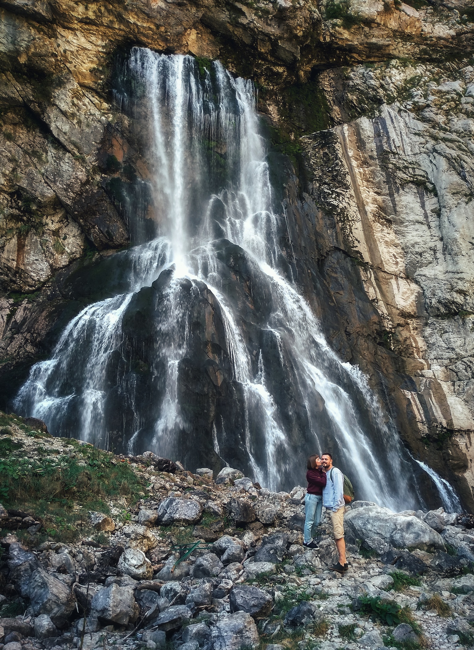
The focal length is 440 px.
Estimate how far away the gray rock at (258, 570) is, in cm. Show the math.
Endpoints: (242, 575), (275, 564)
Real size: about 40.4 cm
Apparent size = sqrt((275 - 242)^2 + (575 - 564)^2) = 35 px
Distance from the camera = focal length * real size / apparent size = 440 * 40.4 / 35 = 507.9 cm
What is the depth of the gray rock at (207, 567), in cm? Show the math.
Endpoints: (192, 568), (223, 567)
Real size: about 36.5 cm
Apparent size = sqrt((223 - 192)^2 + (568 - 567)^2) = 31 px
Distance from the camera = focal length * real size / apparent size = 440 * 36.5 / 31 = 518.1 cm
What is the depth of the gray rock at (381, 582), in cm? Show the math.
Endpoints: (371, 583), (393, 579)
Real size: about 24.7 cm
Apparent size = sqrt((393 - 371)^2 + (583 - 579)^2) = 22 px
Distance from the camera = focal length * real size / apparent size = 440 * 24.7 / 22 = 494.0 cm
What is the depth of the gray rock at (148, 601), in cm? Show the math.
Endpoints: (152, 590), (152, 616)
Real size: about 26.2 cm
Apparent size = 616 - 590 = 26 px
Distance from the camera = focal length * real size / apparent size = 440 * 26.2 / 26 = 443.4 cm
